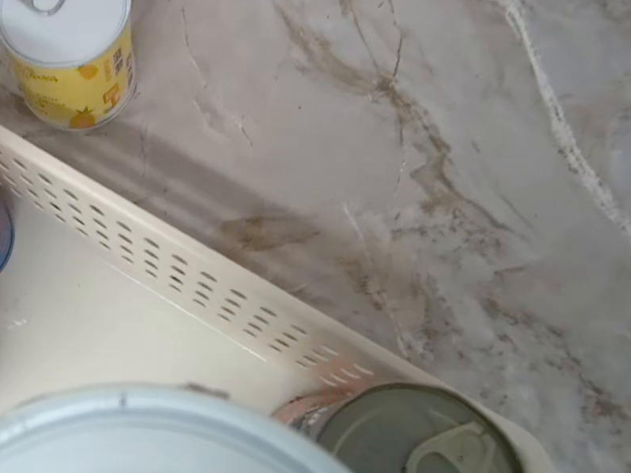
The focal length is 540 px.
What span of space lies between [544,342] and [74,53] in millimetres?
290

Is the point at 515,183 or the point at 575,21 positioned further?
the point at 575,21

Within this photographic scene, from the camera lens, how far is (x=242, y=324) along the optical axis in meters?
0.267

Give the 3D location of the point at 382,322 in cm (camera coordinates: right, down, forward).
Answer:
(3.3, 4.5, 32.4)

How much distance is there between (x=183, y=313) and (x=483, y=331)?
6.42 inches

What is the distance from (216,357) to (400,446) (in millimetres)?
122

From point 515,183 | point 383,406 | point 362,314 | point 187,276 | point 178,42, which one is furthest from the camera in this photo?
point 515,183

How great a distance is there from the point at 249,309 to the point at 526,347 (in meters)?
0.167

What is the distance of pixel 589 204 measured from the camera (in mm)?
377

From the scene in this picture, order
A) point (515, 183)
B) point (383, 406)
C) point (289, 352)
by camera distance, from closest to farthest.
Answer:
1. point (383, 406)
2. point (289, 352)
3. point (515, 183)

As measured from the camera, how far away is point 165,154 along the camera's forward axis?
1.045ft

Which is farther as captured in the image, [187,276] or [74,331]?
[74,331]

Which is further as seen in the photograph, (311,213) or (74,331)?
(311,213)

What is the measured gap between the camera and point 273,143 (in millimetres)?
339

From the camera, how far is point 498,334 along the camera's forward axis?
339 millimetres

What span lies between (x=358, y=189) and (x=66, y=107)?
177 millimetres

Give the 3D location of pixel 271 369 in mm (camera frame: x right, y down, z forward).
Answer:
(-25, 67, 295)

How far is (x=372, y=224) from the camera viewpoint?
1.112 feet

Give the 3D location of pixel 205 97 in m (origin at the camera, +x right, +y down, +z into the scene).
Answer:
(-0.069, -0.081, 0.336)

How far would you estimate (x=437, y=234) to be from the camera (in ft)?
1.141

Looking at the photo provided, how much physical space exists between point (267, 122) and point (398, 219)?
93 mm

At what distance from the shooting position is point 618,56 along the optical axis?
41.4cm

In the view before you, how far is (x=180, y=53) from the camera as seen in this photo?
1.119 feet
